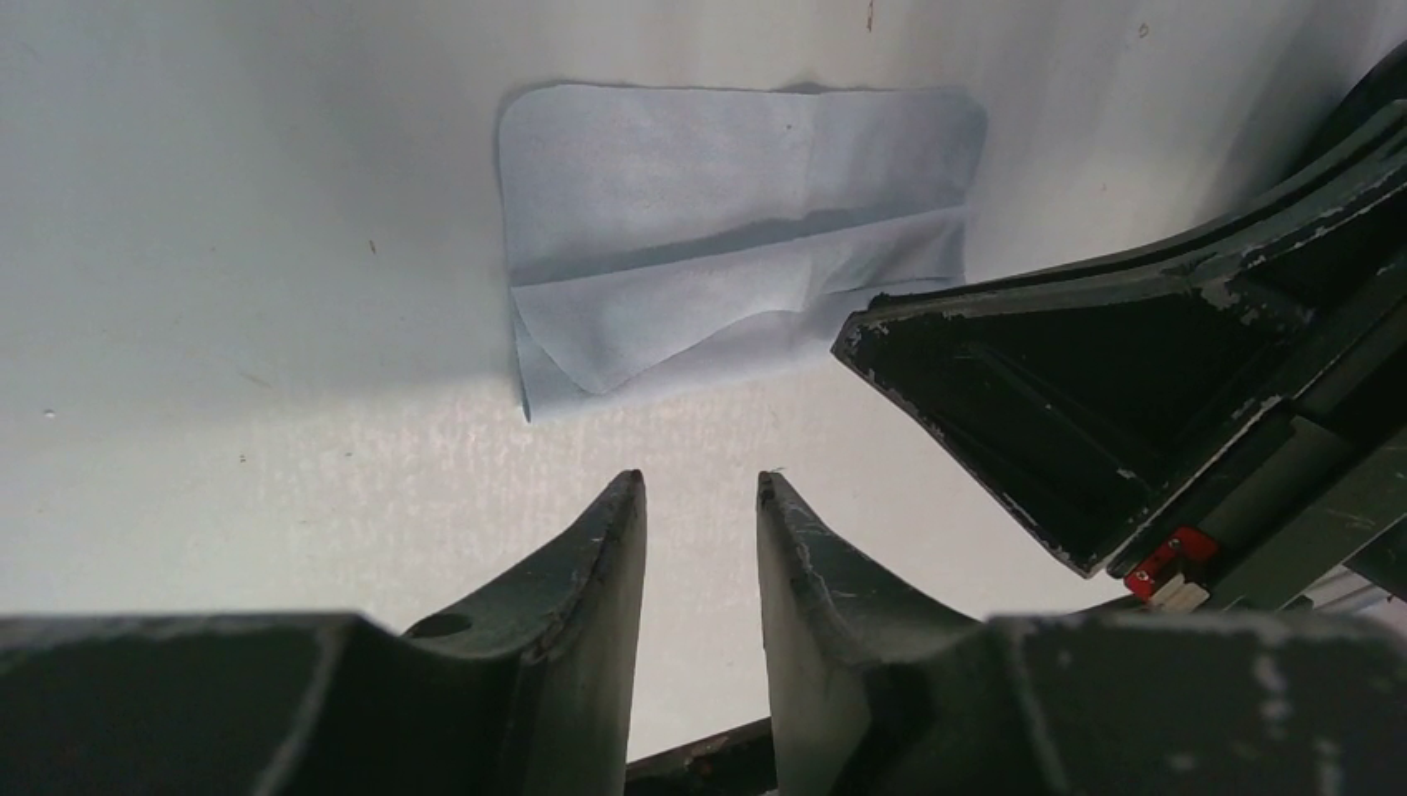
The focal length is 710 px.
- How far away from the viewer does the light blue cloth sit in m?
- 0.17 m
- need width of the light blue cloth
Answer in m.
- 0.07 m
